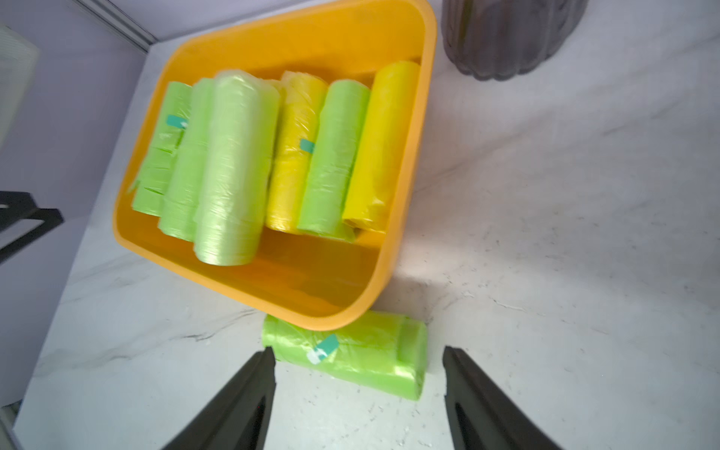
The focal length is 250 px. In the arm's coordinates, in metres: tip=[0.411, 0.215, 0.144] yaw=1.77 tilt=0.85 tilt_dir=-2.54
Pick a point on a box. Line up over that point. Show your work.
Box: at (407, 195)
Spot straight below the gripper: (407, 340)
Gap right in the image ≈ 0.012 m
Gap up in the image ≈ 0.082 m
Image right, in the arm's axes = (cos(yaw), sin(yaw)) = (cos(1.77), sin(1.77)) = (-0.198, 0.980)
Image up, in the arm's axes = (-sin(yaw), cos(yaw)) = (-0.980, -0.198)
Move = gap right * image right + gap up * image up = 0.012 * (-0.198, 0.980) + 0.082 * (-0.980, -0.198) = (-0.083, -0.004) m
Goal = tip + move = (0.411, 0.215) + (-0.083, -0.004) = (0.328, 0.211) m
Length of the move = sqrt((-0.083)^2 + (-0.004)^2) = 0.083 m
Lined up before moving (within 0.02 m)? 0.083 >= 0.02, so no
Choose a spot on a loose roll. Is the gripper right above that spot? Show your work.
Loose roll: at (351, 359)
Spot straight below the gripper: (407, 340)
Gap right in the image ≈ -0.037 m
Gap up in the image ≈ -0.013 m
Image right, in the arm's axes = (cos(yaw), sin(yaw)) = (cos(1.77), sin(1.77)) = (-0.198, 0.980)
Image up, in the arm's axes = (-sin(yaw), cos(yaw)) = (-0.980, -0.198)
Move = gap right * image right + gap up * image up = -0.037 * (-0.198, 0.980) + (-0.013) * (-0.980, -0.198) = (0.020, -0.034) m
Goal = tip + move = (0.411, 0.215) + (0.020, -0.034) = (0.431, 0.181) m
Length of the move = sqrt(0.020^2 + (-0.034)^2) = 0.039 m
Lined up (within 0.02 m)? 0.039 >= 0.02, so no
